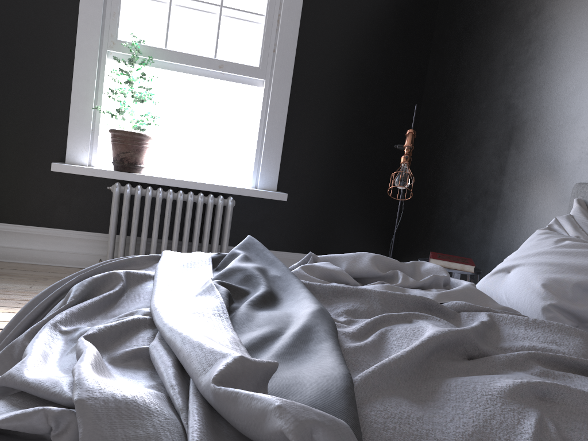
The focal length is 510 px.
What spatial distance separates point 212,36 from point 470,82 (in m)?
2.27

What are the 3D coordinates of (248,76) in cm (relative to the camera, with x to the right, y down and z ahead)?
(-41, -139, 459)

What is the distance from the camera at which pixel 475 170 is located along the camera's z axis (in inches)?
163

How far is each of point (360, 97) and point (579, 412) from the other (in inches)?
164

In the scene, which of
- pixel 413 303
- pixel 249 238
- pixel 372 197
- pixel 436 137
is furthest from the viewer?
pixel 372 197

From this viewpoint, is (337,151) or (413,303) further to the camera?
(337,151)

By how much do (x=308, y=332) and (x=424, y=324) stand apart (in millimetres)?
492

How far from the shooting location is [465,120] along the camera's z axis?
4343mm

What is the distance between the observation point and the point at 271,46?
4591 mm

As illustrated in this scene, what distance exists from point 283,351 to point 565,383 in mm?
788

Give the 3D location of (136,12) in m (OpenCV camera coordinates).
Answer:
(-1.33, -1.85, 4.31)

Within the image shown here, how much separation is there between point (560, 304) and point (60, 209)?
396 centimetres

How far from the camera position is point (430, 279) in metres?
2.19

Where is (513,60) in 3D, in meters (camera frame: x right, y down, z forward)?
(1.65, -1.28, 3.82)

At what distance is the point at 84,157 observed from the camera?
4324mm

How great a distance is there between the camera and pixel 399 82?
16.6 feet

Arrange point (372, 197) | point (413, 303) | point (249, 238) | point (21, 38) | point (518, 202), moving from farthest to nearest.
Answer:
1. point (372, 197)
2. point (21, 38)
3. point (518, 202)
4. point (249, 238)
5. point (413, 303)

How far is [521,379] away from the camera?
1.28 meters

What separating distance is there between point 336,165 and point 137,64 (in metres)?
2.03

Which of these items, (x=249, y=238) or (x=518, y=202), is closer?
(x=249, y=238)

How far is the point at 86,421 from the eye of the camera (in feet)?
2.56

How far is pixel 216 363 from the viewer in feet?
3.09

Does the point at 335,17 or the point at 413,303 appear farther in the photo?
the point at 335,17
